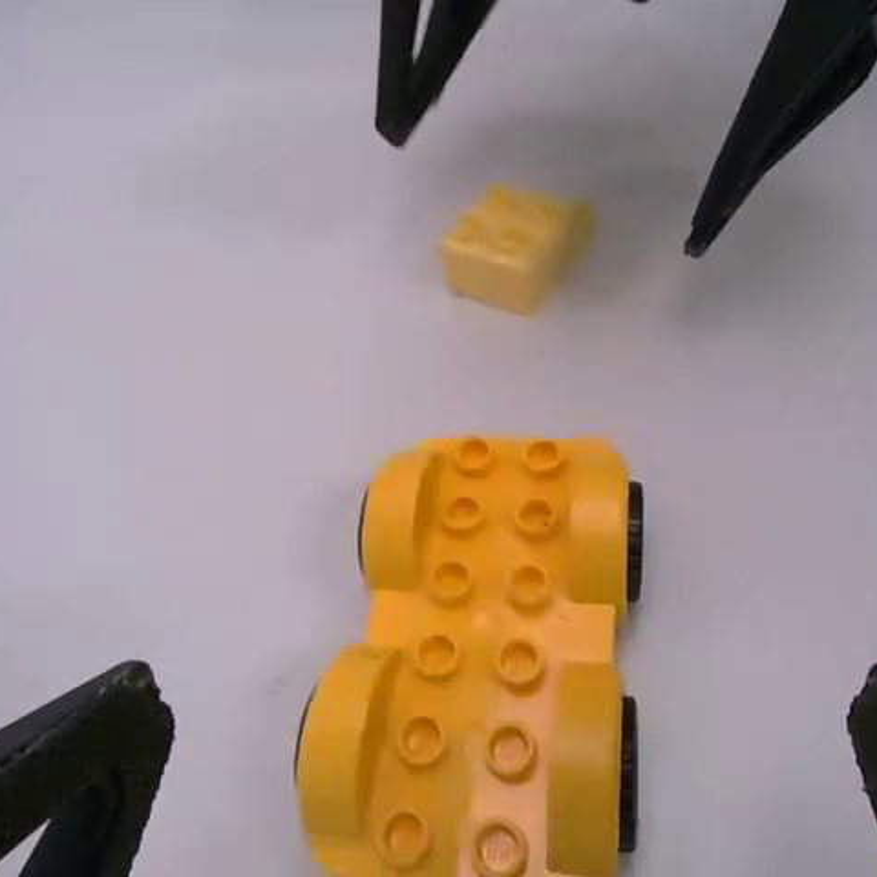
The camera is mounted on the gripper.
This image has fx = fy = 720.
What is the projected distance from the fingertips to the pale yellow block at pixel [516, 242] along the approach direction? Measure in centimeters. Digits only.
15.2
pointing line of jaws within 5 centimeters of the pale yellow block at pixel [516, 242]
yes
